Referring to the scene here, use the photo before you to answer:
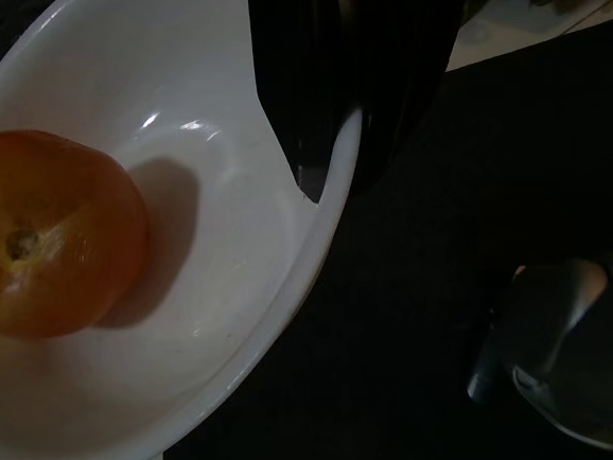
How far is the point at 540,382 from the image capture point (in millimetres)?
263

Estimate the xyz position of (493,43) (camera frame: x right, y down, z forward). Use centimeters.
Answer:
(25.3, -25.2, 58.5)

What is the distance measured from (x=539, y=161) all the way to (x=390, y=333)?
0.28 metres

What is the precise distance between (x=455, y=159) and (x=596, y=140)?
162 millimetres

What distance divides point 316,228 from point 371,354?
18.42 inches

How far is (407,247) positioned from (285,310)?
484 millimetres

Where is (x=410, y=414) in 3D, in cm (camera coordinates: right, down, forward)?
(12.1, 21.4, 48.4)

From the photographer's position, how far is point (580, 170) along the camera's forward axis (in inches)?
20.28

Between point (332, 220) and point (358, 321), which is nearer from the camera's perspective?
point (332, 220)

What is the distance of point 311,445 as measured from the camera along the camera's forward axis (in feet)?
1.64

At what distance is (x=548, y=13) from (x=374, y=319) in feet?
1.52

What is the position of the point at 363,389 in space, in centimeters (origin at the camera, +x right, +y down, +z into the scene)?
(6.8, 19.2, 50.3)

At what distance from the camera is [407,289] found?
0.52 m

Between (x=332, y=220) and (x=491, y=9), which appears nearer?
(x=332, y=220)

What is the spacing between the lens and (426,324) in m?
0.50

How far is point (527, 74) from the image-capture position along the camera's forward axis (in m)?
0.56

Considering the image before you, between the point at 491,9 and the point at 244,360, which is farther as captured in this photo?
the point at 491,9

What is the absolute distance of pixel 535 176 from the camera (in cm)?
52.7

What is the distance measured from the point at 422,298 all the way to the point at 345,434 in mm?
186

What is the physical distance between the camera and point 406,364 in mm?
498

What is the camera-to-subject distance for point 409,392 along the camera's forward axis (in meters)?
0.49
